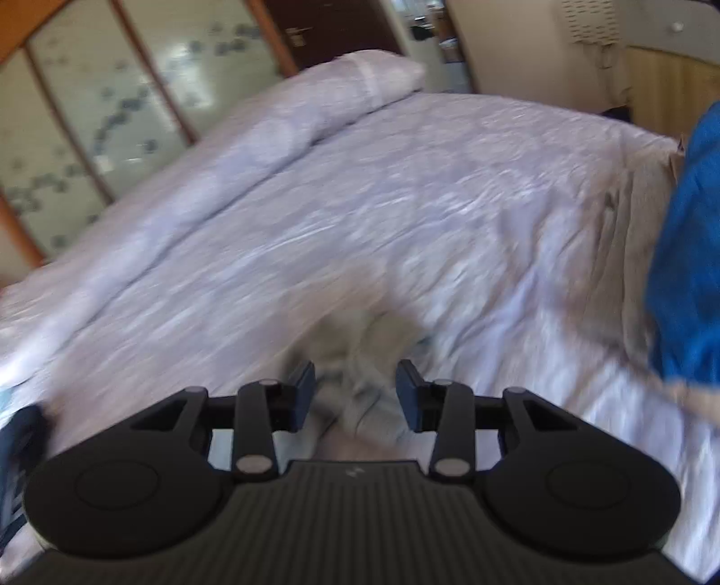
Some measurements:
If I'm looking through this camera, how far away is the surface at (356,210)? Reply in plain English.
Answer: The distance between the lens and the surface at (356,210) is 0.415 meters.
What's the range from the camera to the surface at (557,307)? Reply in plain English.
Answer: The surface at (557,307) sits 0.194 meters from the camera.
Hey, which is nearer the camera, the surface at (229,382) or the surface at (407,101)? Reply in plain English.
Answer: Out of the surface at (229,382) and the surface at (407,101), closest to the camera is the surface at (229,382).
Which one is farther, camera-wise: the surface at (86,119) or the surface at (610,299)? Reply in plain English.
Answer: Of the surface at (86,119) and the surface at (610,299), the one farther from the camera is the surface at (86,119).
